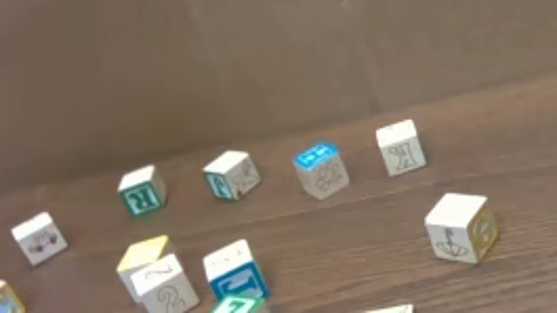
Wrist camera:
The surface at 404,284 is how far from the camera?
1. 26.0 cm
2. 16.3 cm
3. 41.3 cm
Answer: 3
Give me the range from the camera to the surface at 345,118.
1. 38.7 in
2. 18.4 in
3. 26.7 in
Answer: 3
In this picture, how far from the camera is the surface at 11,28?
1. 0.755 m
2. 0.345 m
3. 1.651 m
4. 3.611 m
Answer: 1
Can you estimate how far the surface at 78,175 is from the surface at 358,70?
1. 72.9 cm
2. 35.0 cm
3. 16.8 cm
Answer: 2
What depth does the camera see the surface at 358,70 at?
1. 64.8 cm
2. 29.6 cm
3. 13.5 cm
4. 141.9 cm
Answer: 1
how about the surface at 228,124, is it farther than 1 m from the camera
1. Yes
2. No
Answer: 2
